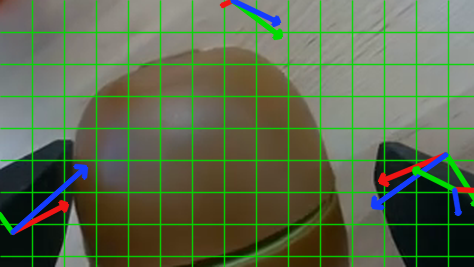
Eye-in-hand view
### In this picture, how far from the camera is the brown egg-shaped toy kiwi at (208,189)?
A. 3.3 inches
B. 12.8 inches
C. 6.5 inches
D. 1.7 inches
A

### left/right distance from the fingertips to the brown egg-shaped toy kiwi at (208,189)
Left by 0.3 inches.

